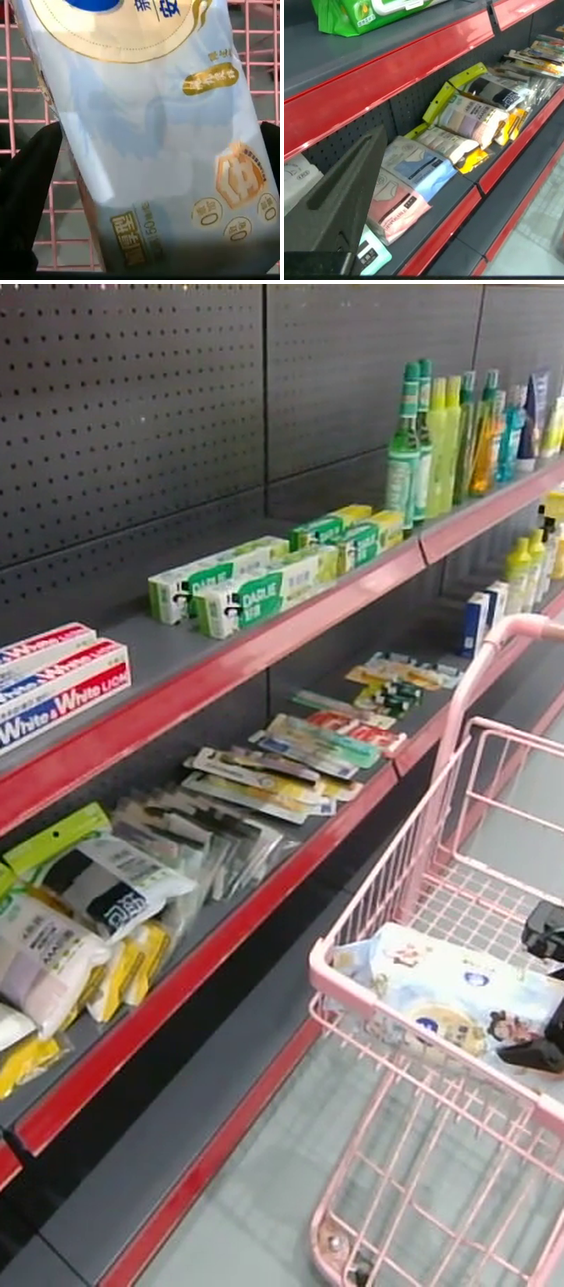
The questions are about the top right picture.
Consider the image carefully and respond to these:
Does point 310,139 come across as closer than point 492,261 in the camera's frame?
Yes

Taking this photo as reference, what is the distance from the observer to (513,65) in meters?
1.000

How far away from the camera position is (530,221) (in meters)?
1.055

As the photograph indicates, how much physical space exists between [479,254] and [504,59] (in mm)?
770

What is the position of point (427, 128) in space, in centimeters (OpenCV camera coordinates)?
(1.2, -3.4, 80.9)

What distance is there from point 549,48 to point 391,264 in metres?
1.081

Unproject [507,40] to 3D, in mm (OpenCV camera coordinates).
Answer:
(343, -414, 1035)

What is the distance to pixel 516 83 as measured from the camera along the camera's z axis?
33.34 inches

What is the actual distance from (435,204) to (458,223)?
72 millimetres

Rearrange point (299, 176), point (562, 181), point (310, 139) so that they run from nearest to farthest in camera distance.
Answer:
1. point (310, 139)
2. point (299, 176)
3. point (562, 181)

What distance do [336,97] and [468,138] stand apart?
20.77 inches

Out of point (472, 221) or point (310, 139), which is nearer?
point (310, 139)

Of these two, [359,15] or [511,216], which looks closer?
[359,15]

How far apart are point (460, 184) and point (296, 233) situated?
0.585m

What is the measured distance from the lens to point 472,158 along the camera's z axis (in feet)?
2.245

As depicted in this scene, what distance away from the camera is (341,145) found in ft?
2.315

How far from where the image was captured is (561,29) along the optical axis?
1249 mm

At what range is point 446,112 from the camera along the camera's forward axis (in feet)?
2.609

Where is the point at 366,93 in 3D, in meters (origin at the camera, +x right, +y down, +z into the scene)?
(-0.053, -0.044, 0.255)

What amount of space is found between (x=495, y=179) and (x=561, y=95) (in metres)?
0.470

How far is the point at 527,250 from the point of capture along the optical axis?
0.977 meters

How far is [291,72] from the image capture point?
24.6 centimetres

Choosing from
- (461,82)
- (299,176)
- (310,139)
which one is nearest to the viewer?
(310,139)
